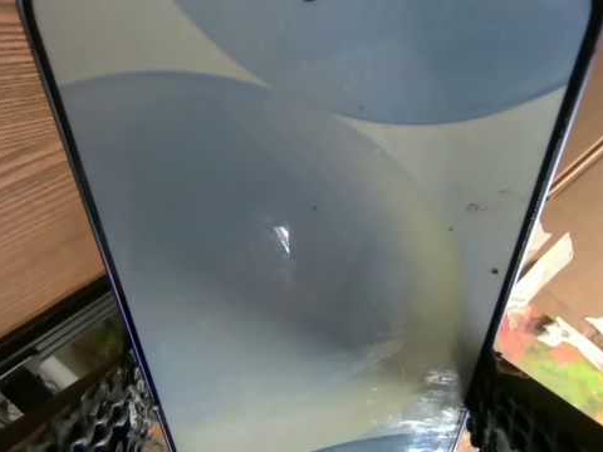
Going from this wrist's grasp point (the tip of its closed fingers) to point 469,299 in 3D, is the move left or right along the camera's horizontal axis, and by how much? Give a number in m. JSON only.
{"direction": "right", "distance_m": 0.028}

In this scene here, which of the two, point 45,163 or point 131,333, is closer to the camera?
point 131,333

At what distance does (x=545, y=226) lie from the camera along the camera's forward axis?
2.833 ft

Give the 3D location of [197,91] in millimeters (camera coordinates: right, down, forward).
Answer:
(-15, -19, 59)

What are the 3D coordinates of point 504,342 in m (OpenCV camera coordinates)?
(0.529, 0.303, 1.037)

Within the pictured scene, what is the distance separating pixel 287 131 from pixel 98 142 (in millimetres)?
29

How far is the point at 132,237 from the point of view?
0.07 m

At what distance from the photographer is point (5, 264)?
0.29m

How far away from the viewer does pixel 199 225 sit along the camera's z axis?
0.07 m

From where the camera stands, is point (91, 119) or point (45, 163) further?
point (45, 163)

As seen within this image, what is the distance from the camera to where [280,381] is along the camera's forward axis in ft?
0.29

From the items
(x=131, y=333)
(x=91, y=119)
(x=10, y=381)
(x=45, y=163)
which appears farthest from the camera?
(x=10, y=381)

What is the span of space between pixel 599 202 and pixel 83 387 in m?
0.97

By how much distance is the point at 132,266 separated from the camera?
0.243ft

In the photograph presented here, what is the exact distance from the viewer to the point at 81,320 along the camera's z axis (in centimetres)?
40.8

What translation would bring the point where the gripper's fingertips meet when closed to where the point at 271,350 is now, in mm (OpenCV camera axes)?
(-9, -9, -12)

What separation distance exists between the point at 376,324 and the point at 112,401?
0.167 ft

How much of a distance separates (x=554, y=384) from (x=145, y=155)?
1.25 metres

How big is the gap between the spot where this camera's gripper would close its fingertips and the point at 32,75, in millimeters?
212

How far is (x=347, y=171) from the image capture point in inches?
2.49

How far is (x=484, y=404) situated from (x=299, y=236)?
5.7 cm

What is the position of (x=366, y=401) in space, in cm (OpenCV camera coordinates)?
(1.4, 3.9, 9.0)

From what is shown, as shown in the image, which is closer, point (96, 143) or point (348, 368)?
point (96, 143)

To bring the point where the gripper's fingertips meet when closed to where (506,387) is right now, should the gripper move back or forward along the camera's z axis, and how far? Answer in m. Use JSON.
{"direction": "back", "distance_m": 0.018}

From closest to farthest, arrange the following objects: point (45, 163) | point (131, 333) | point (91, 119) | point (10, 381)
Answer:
1. point (91, 119)
2. point (131, 333)
3. point (45, 163)
4. point (10, 381)

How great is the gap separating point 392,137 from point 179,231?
0.125 feet

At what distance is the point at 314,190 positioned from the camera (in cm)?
6.5
